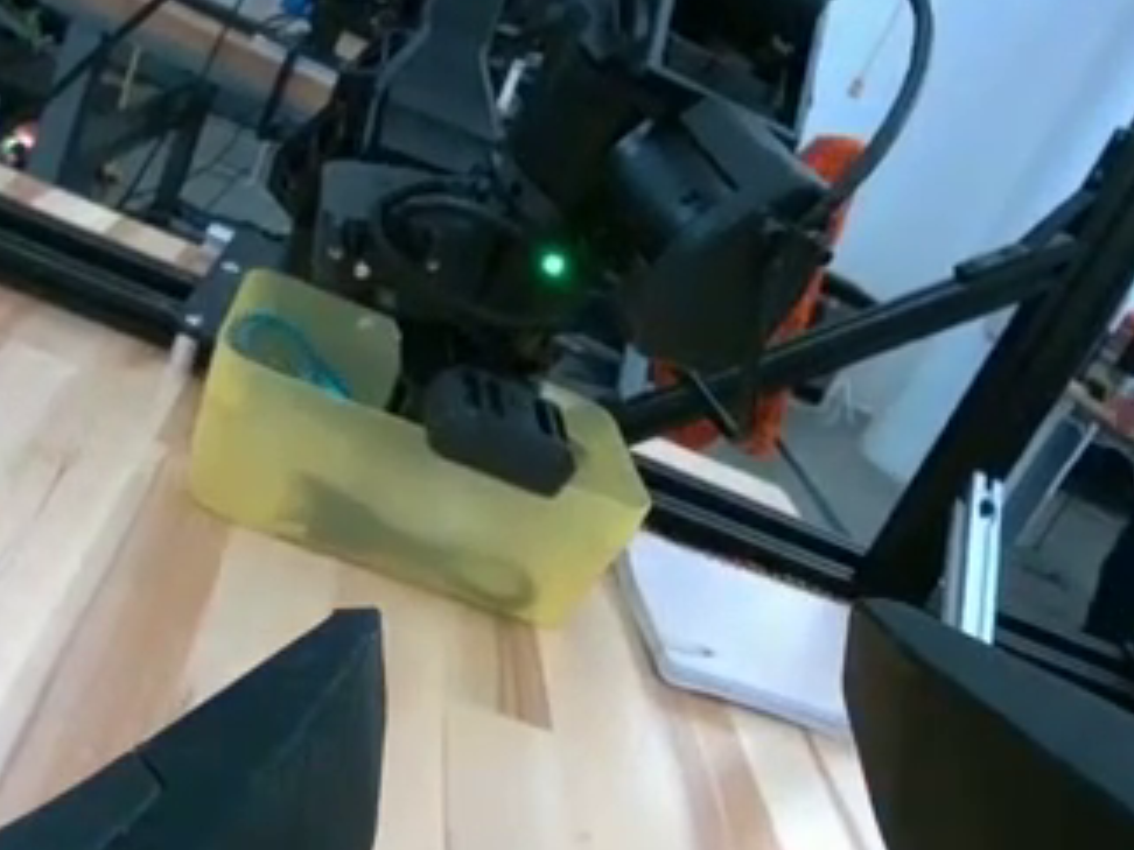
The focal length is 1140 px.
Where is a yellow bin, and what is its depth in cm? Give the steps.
Location: (316, 470)
Edge pixels: (207, 377), (621, 548)
Span in the image = sqrt((621 - 207)**2 + (548 - 377)**2) = 448 px
Real span ~ 17.6 cm
Distance from the camera = focal length * real span / span in the image = 1140 * 17.6 / 448 = 44.8 cm
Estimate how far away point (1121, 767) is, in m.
0.07
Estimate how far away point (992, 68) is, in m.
3.81
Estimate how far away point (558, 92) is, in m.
0.40
